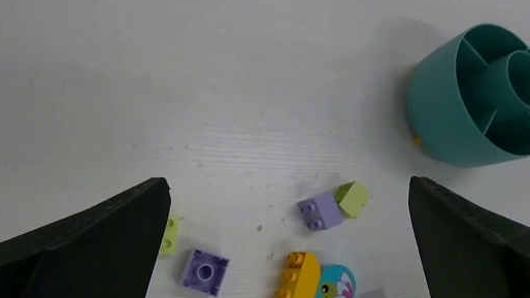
To centre the teal cup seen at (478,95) in the photo, should the teal cup be slid right or left, as seen from the camera?
left
Is the teal cup the wrong answer to 'which is more to the right in this image, the teal cup or the purple brick seen at (203,272)?'
no
